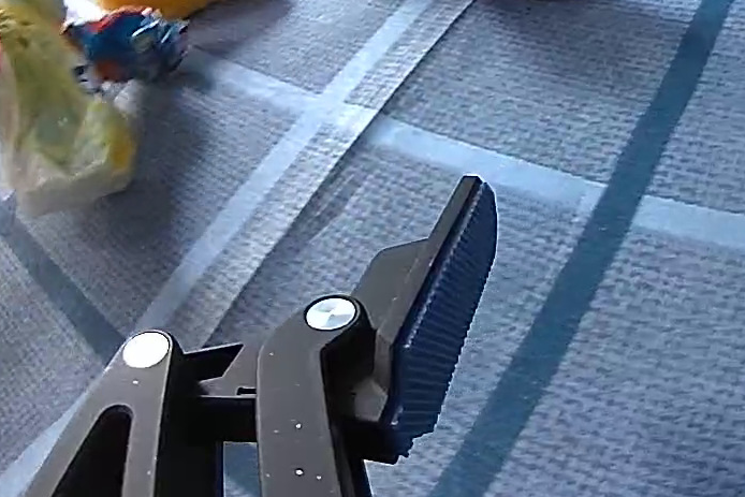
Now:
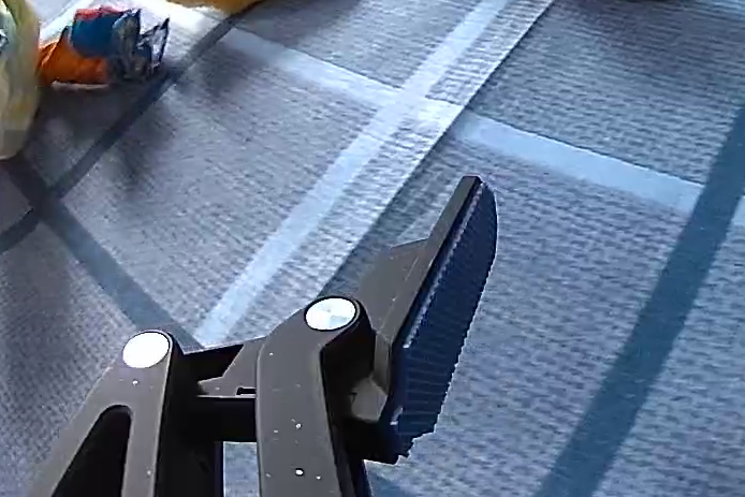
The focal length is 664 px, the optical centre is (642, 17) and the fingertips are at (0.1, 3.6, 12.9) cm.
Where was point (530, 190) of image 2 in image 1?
[436, 192]
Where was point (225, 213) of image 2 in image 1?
[157, 220]
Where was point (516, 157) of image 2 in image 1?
[424, 159]
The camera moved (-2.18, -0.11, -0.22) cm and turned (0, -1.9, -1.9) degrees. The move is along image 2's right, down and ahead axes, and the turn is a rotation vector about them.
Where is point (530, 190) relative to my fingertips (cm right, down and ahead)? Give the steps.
Same point in image 1: (436, 192)
Lens distortion: too large to triangulate
Depth by eye ≈ 17.5 cm
Right of the camera ≈ -3.1 cm
Down from the camera ≈ 4.7 cm
Offset = (right, down, depth) − fingertips = (-3.1, 4.7, 17.5) − (0.1, 3.6, 12.9) = (-3.2, 1.1, 4.6) cm
Between the fingers? no
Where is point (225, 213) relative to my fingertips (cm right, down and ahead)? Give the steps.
Same point in image 1: (157, 220)
Lens distortion: too large to triangulate
Depth by eye ≈ 16.8 cm
Right of the camera ≈ -12.8 cm
Down from the camera ≈ 6.0 cm
Offset = (right, down, depth) − fingertips = (-12.8, 6.0, 16.8) − (0.1, 3.6, 12.9) = (-12.9, 2.4, 3.9) cm
Between the fingers? no
